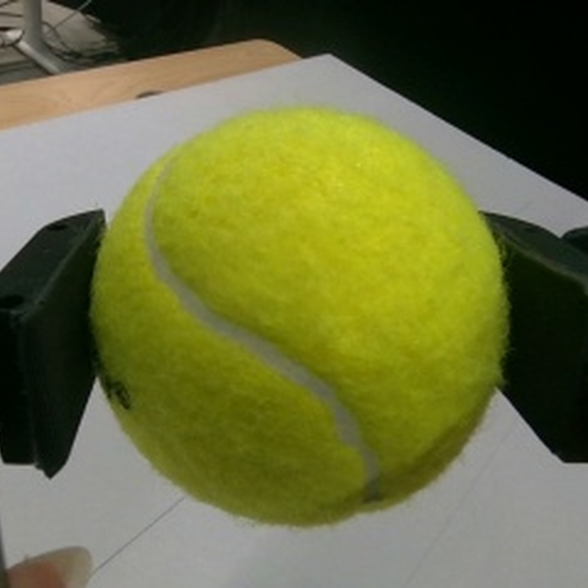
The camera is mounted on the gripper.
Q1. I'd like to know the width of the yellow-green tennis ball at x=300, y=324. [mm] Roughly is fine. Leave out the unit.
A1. 53

